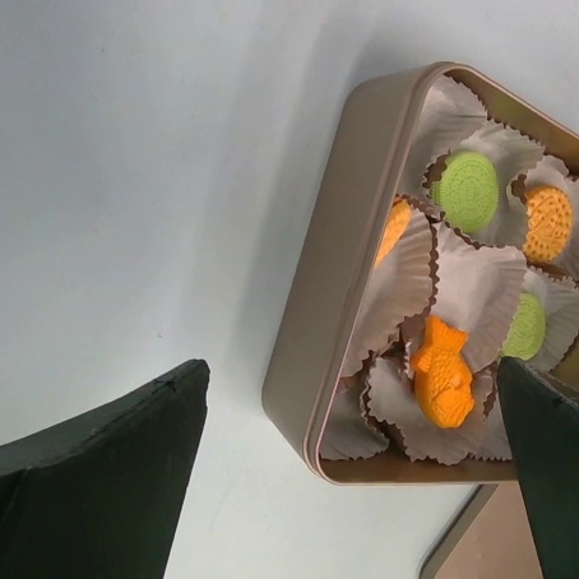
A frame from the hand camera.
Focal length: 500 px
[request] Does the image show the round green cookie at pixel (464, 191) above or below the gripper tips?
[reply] Above.
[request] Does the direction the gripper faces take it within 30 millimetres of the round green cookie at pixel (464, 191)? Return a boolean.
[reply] False
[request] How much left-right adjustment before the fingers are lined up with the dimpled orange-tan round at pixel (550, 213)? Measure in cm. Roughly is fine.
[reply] Right 12 centimetres.
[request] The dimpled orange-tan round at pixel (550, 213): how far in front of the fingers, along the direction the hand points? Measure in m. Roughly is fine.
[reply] 0.15 metres.
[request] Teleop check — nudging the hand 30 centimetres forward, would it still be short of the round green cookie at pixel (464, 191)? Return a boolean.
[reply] False
